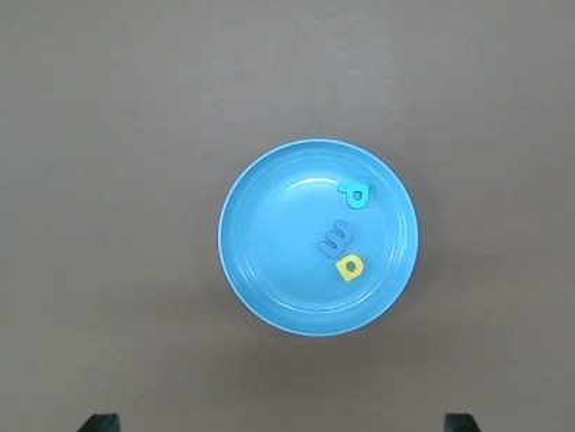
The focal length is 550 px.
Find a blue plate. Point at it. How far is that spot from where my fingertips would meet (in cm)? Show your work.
Where the fingertips would meet: at (284, 426), depth ≈ 16.4 cm
Blue plate: at (319, 225), depth ≈ 56.1 cm
Ahead = object depth - fingertip depth = 56.1 - 16.4 = 39.7 cm
Right of the fingertips ≈ 1.1 cm
Down from the fingertips ≈ -5.5 cm
Total distance = √(ahead² + right² + down²) = √(39.7² + 1.1² + (-5.5)²) = 40.1 cm
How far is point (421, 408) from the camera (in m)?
0.59
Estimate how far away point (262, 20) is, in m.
0.54
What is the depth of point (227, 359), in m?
0.58
